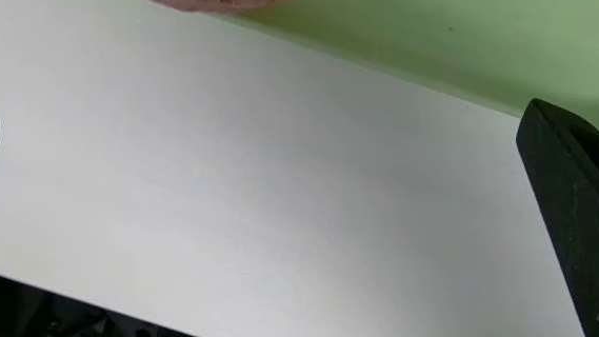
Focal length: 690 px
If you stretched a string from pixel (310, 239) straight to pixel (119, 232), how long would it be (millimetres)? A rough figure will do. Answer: 73 mm
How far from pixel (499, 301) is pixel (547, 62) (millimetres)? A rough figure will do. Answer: 96 mm
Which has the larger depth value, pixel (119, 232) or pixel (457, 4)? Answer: pixel (119, 232)
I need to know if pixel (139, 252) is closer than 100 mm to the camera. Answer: no
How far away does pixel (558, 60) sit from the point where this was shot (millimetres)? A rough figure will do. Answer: 224 mm
